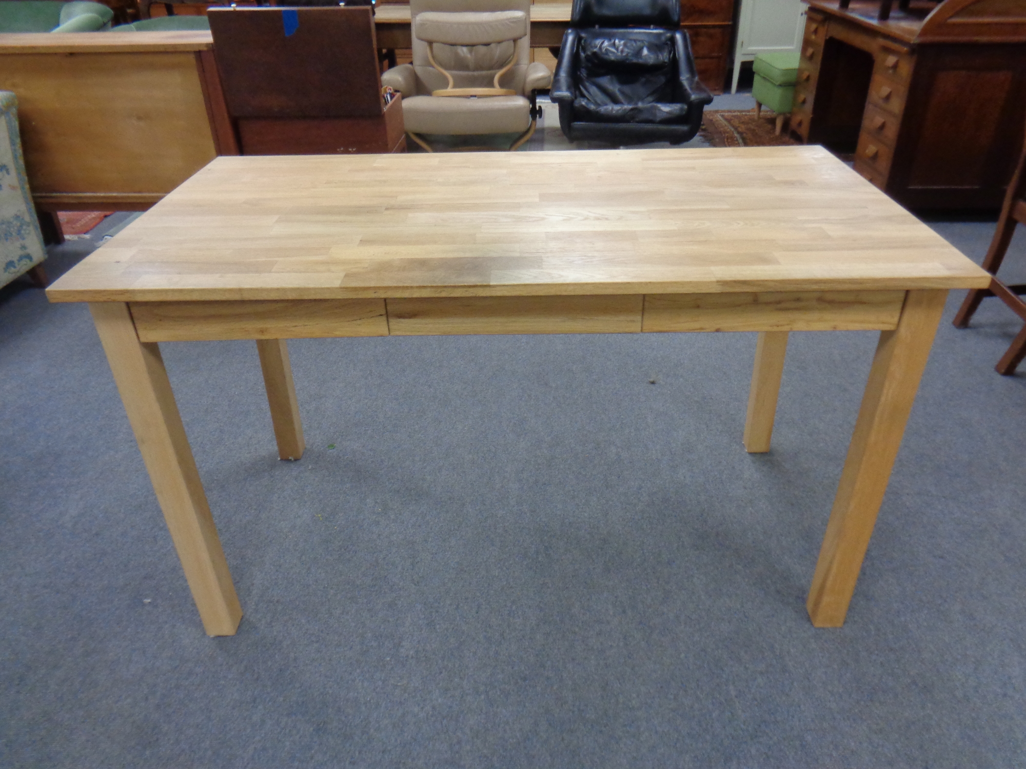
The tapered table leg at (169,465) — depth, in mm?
1667 mm
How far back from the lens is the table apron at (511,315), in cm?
154.7 cm
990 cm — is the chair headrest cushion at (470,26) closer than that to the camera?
Yes
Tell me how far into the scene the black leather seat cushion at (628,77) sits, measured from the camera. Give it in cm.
462.2 cm
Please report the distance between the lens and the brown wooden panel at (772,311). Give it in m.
1.530 m
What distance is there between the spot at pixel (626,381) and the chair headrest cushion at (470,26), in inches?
91.6 in
